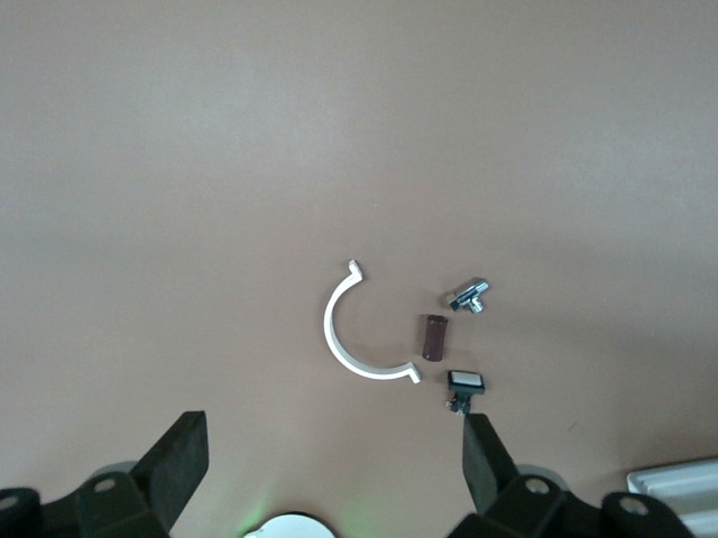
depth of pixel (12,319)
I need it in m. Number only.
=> 0.688
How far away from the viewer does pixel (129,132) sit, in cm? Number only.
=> 60.5
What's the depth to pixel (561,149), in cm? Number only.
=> 56.1
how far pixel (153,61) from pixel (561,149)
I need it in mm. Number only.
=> 555
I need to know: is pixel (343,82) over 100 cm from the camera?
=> No.
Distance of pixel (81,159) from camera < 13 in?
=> No.
